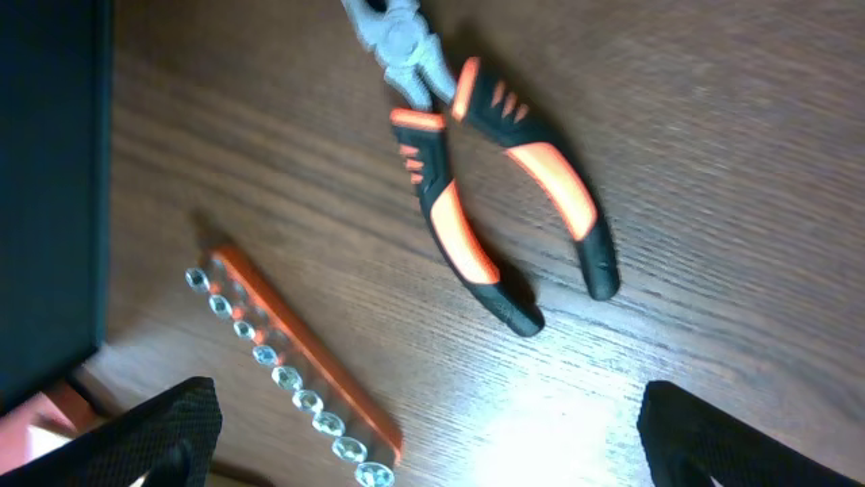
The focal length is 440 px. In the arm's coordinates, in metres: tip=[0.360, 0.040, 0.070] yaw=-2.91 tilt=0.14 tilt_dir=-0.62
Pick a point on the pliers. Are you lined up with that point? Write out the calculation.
Pliers: pixel (464, 236)
Spot straight below the gripper: (448, 267)
Gap right in the picture ≈ 0.006 m
Gap up in the picture ≈ 0.018 m
Picture right, in the arm's axes = (cos(yaw), sin(yaw)) = (cos(-2.91), sin(-2.91)) = (-0.973, -0.230)
Picture up, in the arm's axes = (-sin(yaw), cos(yaw)) = (0.230, -0.973)
Move = gap right * picture right + gap up * picture up = 0.006 * (-0.973, -0.230) + 0.018 * (0.230, -0.973) = (-0.002, -0.019) m
Target = tip + move = (0.360, 0.040) + (-0.002, -0.019) = (0.358, 0.021) m
Distance to move = sqrt((-0.002)^2 + (-0.019)^2) = 0.019 m
Lined up (within 0.02 m)? 0.019 < 0.02, so yes
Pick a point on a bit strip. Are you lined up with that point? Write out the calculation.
Bit strip: pixel (291, 379)
Spot straight below the gripper: (448, 267)
Gap right in the picture ≈ -0.060 m
Gap up in the picture ≈ -0.044 m
Picture right, in the arm's axes = (cos(yaw), sin(yaw)) = (cos(-2.91), sin(-2.91)) = (-0.973, -0.230)
Picture up, in the arm's axes = (-sin(yaw), cos(yaw)) = (0.230, -0.973)
Move = gap right * picture right + gap up * picture up = -0.060 * (-0.973, -0.230) + (-0.044) * (0.230, -0.973) = (0.048, 0.057) m
Target = tip + move = (0.360, 0.040) + (0.048, 0.057) = (0.408, 0.097) m
Distance to move = sqrt(0.048^2 + 0.057^2) = 0.075 m
Lined up (within 0.02 m)? 0.075 >= 0.02, so no
